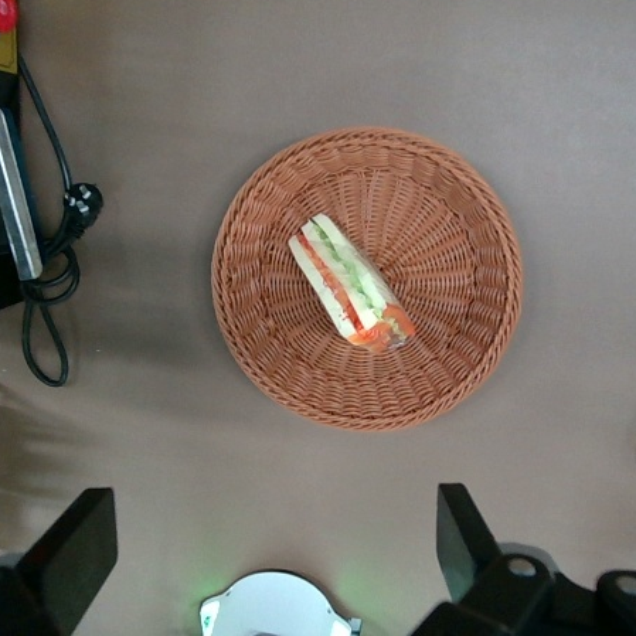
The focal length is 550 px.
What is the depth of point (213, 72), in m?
0.530
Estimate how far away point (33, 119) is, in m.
0.548
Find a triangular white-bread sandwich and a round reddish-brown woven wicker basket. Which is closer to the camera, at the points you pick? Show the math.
Triangular white-bread sandwich: at (363, 306), depth ≈ 45.5 cm
Round reddish-brown woven wicker basket: at (400, 193), depth ≈ 53.5 cm
Compare the depths: 45.5 < 53.5
Closer: triangular white-bread sandwich
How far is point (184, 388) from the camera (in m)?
0.618
